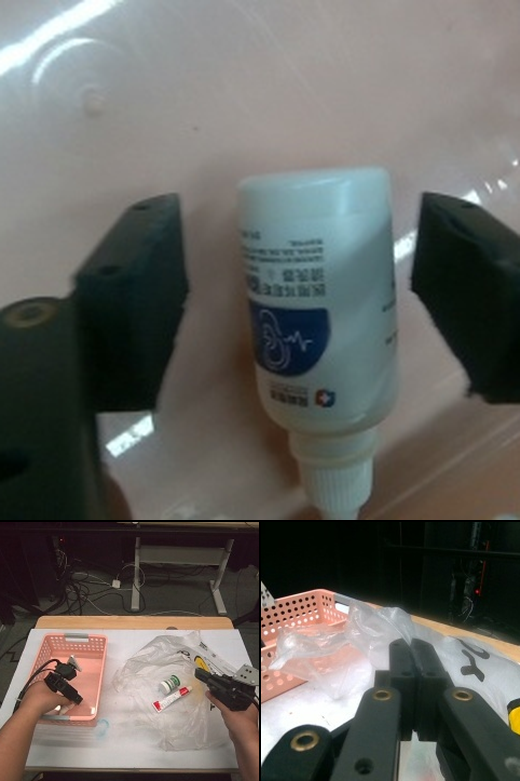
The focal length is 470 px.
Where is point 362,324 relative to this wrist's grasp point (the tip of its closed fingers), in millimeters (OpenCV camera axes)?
(11, 16, -21)

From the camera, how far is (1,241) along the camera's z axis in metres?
0.108

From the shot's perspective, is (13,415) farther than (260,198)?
No

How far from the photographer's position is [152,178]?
10.8cm

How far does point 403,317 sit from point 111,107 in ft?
0.286

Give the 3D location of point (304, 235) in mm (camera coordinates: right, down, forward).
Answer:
(8, -4, 83)

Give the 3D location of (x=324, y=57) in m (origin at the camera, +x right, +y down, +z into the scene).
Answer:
(0.015, -0.046, 0.106)

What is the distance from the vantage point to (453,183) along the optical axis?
0.114 metres

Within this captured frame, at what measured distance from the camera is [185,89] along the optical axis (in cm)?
10.5

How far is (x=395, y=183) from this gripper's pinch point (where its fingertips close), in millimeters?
29

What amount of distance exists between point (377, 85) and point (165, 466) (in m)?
0.109

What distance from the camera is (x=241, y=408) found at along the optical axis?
122mm

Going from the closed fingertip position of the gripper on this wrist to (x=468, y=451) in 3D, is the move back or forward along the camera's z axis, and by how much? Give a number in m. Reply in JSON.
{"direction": "forward", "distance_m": 0.019}

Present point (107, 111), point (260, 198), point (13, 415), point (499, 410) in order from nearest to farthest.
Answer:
point (13, 415), point (260, 198), point (107, 111), point (499, 410)

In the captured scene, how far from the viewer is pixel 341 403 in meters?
0.089

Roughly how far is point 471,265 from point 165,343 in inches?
2.16

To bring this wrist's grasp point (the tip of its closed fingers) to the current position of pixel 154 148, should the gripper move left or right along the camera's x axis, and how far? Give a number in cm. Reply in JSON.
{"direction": "left", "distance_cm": 3.2}

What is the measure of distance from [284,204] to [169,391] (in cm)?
6.2

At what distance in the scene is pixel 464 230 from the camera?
83 millimetres

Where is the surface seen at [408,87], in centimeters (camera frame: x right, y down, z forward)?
(3.5, -4.0, 10.9)

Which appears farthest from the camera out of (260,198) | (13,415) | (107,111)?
(107,111)

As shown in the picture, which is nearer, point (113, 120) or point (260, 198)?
point (260, 198)

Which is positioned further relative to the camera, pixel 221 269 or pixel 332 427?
pixel 221 269

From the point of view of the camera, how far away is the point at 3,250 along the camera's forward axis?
0.108 metres

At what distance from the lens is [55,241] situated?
4.30 inches

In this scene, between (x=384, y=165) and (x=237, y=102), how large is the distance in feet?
0.124

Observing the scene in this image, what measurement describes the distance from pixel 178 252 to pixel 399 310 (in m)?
0.061
